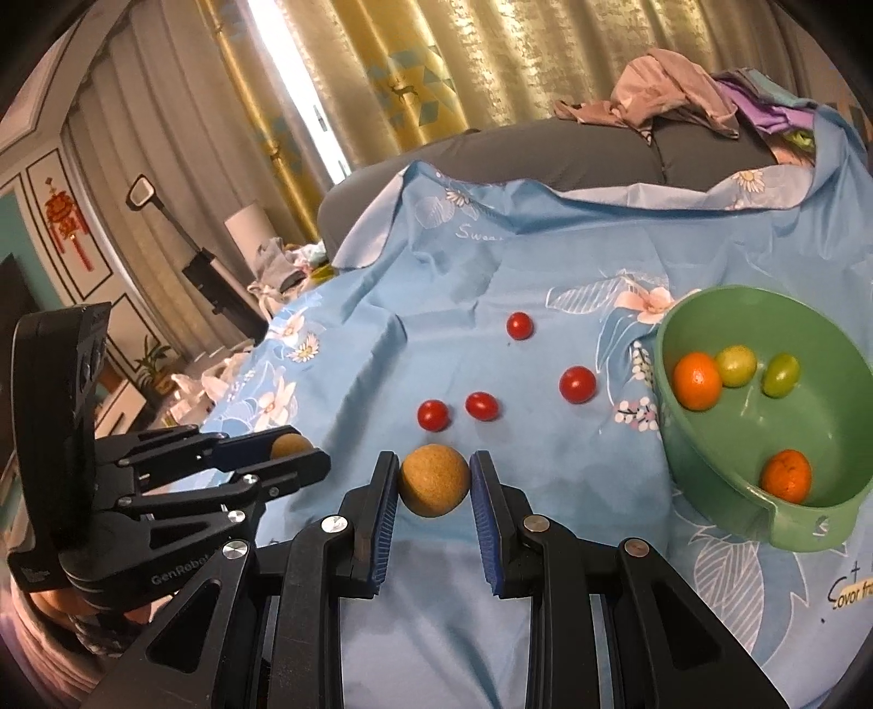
Prompt: Suppose a lens blur is added that grows stronger with distance from the camera. Which of the orange fruit at <695, 382> or the tan round fruit at <435, 473> would be more blurred?
Response: the orange fruit

Prompt: Suppose the robot picks up the tan round fruit at <435, 473>, then the orange fruit at <695, 382>. Which way does its hand move between the picks, right or left?
Response: right

Prompt: Under the rule 'ignore the orange fruit at <695, 382> unless it is the farther of it and the tan round fruit at <435, 473> from the lens', is the orange fruit at <695, 382> ignored?
Response: no

Prompt: In a pixel editor, which arrow, right or left, would you hold to drag a marker placed on the orange fruit at <695, 382> over to the tan round fruit at <435, 473>?
Response: left

